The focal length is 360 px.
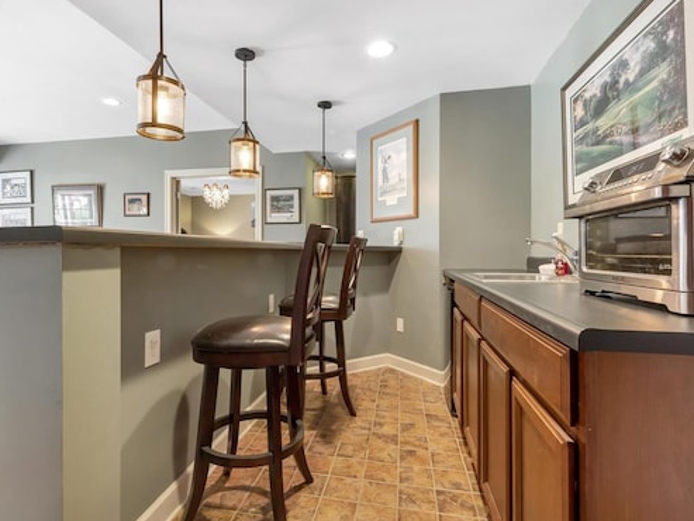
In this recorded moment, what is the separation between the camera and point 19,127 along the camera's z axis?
4014 mm

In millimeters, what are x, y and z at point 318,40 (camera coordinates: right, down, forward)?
(-173, -1320, 2103)

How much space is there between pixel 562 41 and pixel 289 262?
2174mm

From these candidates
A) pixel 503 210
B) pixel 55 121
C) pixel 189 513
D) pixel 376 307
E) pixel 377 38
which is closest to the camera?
pixel 189 513

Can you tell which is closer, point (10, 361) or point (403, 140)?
point (10, 361)

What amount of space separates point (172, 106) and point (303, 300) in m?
1.24

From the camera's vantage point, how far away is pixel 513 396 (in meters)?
1.03

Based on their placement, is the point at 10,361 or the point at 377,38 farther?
the point at 377,38

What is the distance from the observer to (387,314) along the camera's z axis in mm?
3257

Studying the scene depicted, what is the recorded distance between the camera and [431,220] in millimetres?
2843

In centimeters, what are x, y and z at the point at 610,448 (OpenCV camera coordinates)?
(44, 31, 64)

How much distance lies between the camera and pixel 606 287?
3.32ft

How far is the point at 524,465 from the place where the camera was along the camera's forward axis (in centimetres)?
97

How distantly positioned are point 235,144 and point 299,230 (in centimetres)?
198

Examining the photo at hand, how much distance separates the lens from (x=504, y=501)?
43.7 inches

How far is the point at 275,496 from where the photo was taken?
1247 mm

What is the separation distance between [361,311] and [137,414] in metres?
2.13

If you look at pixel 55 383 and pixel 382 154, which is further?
pixel 382 154

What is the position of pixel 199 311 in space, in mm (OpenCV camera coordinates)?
(-643, 218, 1544)

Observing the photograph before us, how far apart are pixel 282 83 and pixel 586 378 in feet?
8.83

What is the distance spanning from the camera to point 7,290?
0.78 m

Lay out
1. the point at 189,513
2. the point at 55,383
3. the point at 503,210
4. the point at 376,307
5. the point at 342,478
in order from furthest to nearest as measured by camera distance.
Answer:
the point at 376,307 → the point at 503,210 → the point at 342,478 → the point at 189,513 → the point at 55,383

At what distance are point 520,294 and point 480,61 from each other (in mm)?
1889
